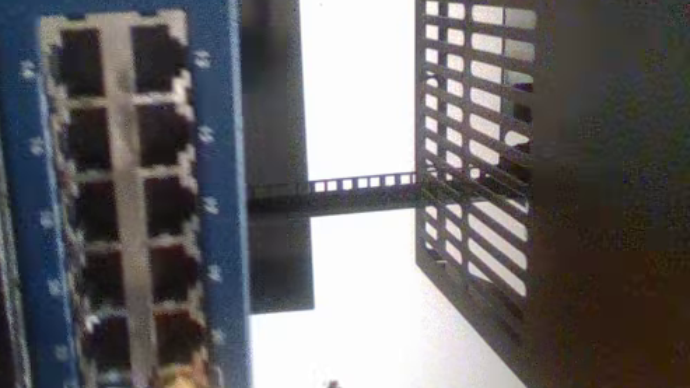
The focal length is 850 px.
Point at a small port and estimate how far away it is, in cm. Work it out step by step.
Position in the image: (168, 199)
Opposite edges: (169, 178), (173, 234)
Size in pixels = √((173 − 169)² + (234 − 178)²) = 56 px
True size ≈ 1.1 cm
Distance = focal length × true size / size in pixels = 850 × 1.1 / 56 = 16.7 cm
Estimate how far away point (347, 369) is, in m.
2.954
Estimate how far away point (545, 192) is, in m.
0.389
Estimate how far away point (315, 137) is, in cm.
290.8
